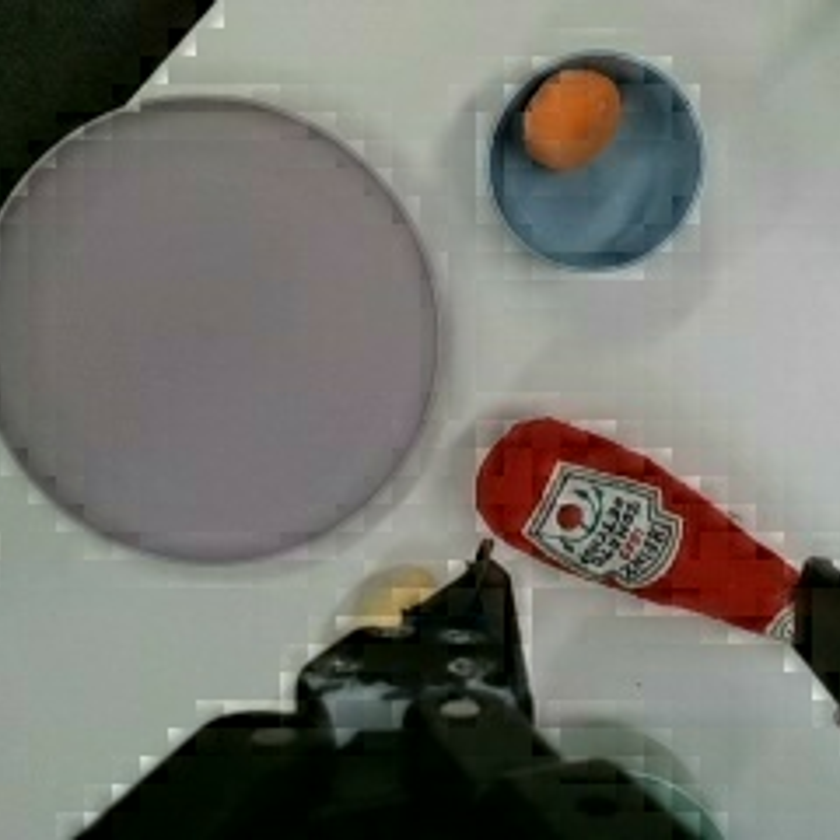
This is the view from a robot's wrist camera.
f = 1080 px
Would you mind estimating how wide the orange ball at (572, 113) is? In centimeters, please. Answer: 5.0 cm
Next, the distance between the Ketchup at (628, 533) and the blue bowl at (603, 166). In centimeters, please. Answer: 19.4 cm
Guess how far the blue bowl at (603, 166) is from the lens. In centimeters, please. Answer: 57.2 cm
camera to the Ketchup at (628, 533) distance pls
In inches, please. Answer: 21.5 in
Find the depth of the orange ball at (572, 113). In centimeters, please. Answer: 56.1 cm
